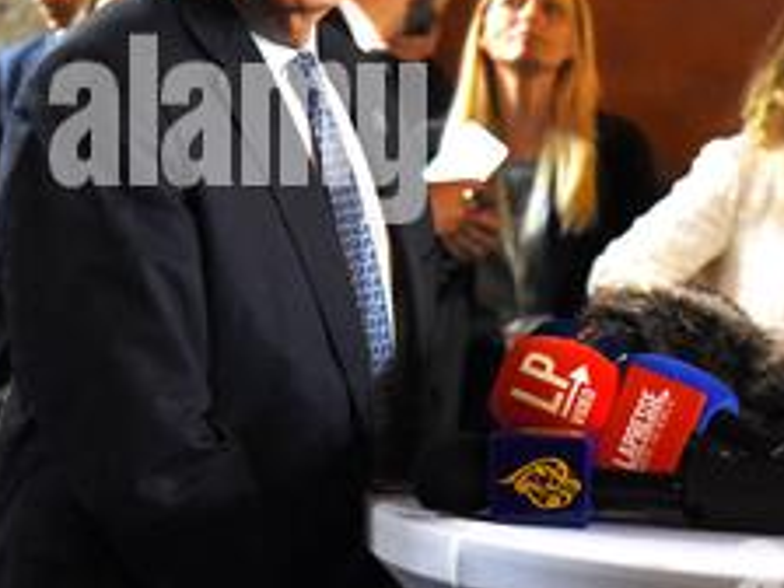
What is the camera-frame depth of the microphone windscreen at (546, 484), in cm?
236.1
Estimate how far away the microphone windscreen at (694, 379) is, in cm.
246.7
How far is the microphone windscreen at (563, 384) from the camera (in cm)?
245.7
